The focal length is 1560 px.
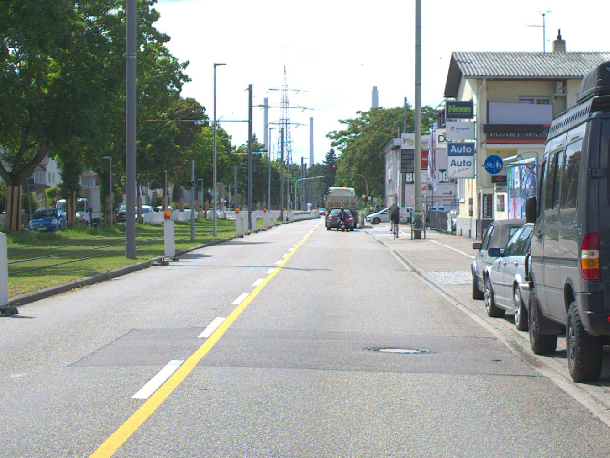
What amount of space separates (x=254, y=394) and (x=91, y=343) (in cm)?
484

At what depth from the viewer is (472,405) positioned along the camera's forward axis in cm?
1209

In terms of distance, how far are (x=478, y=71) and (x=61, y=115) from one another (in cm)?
1961

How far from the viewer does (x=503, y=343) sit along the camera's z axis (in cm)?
1800

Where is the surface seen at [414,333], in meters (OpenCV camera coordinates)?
(1.33, 1.26, 18.96)

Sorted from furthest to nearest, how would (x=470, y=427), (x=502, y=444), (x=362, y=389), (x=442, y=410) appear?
1. (x=362, y=389)
2. (x=442, y=410)
3. (x=470, y=427)
4. (x=502, y=444)

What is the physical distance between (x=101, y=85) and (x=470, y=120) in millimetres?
16929

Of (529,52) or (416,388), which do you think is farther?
(529,52)

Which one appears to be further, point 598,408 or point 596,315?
point 596,315

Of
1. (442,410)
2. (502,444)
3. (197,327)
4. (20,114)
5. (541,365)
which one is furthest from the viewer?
(20,114)

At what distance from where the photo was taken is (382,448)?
9656 millimetres

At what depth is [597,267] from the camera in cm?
1316

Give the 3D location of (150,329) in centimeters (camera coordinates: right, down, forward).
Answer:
(-184, 119, 1871)

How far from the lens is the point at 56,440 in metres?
9.71

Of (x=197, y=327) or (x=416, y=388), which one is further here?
(x=197, y=327)

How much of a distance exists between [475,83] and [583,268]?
6383cm

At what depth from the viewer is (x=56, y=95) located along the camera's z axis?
73.0 metres

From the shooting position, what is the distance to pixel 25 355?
15.6 m

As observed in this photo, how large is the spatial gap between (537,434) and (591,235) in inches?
127

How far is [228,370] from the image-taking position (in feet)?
46.2

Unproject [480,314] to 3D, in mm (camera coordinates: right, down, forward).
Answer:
(2618, 1260, 23275)

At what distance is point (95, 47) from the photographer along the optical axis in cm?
7252

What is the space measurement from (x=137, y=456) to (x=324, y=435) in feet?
5.37
